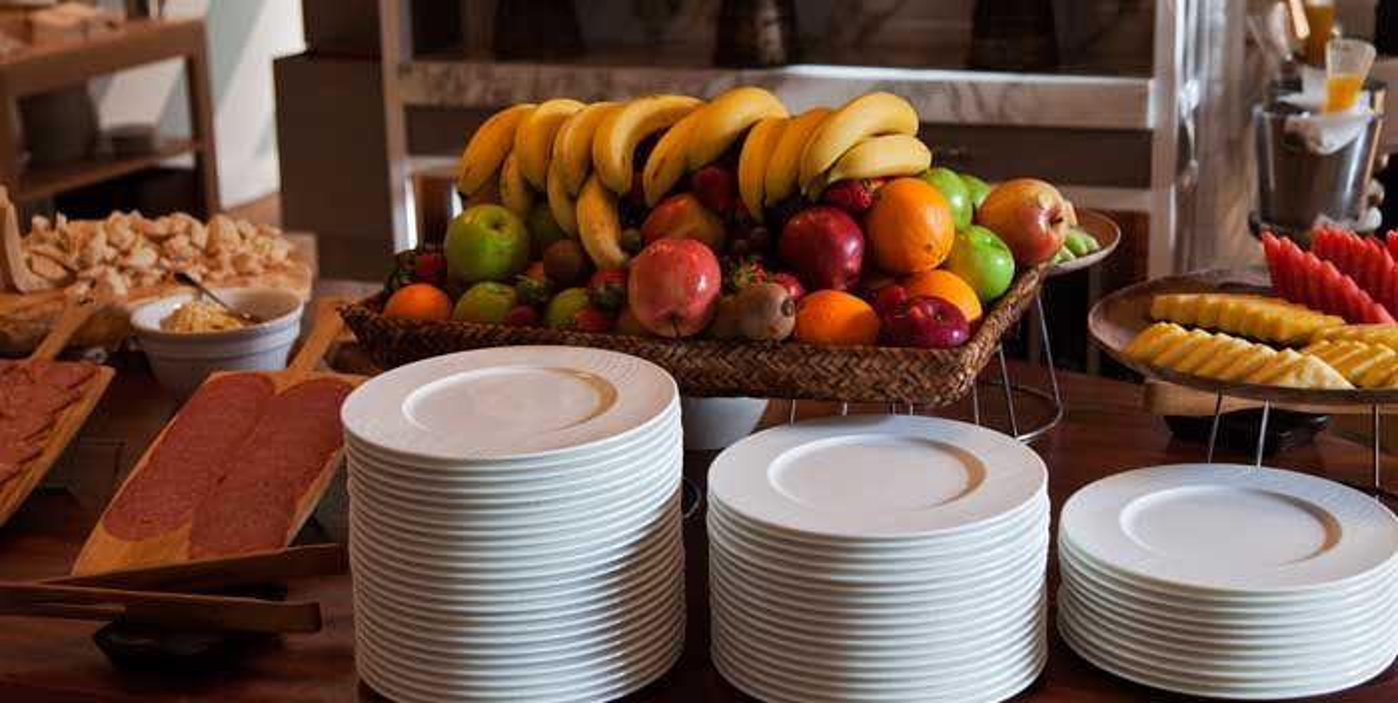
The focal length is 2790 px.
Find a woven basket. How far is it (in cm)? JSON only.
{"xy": [735, 356], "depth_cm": 234.0}
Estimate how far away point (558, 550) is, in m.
2.082
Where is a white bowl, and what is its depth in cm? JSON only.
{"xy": [218, 346], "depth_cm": 278.1}
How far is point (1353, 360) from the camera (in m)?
2.414
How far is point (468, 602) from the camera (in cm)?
208.7
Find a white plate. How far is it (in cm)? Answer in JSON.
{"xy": [522, 464], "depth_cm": 205.4}
